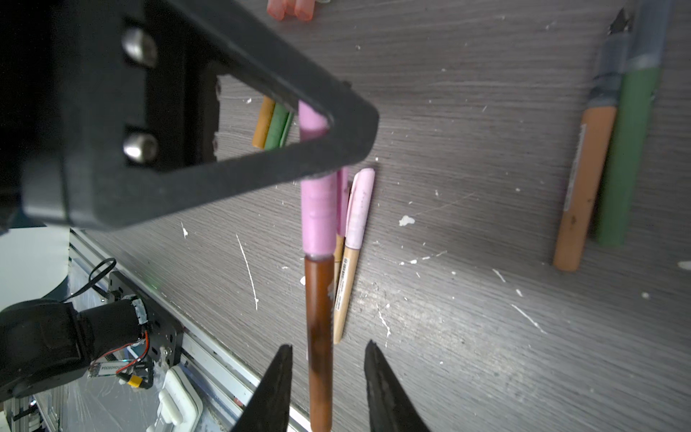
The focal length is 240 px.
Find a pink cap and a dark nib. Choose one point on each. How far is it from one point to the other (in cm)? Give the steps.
Pink cap: at (363, 182), depth ~ 18.0 cm
Dark nib: at (617, 26), depth ~ 11.9 cm
Offset across the image ~ 13.3 cm
Depth offset = 18.0 - 11.9 = 6.1 cm
Straight-line distance = sqrt(offset across the image**2 + depth offset**2) = sqrt(13.3**2 + 6.1**2) = 14.6 cm
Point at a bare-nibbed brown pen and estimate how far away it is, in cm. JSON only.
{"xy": [317, 266], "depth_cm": 8.1}
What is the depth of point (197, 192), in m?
0.064
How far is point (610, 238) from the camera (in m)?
0.122
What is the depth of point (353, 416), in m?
0.207
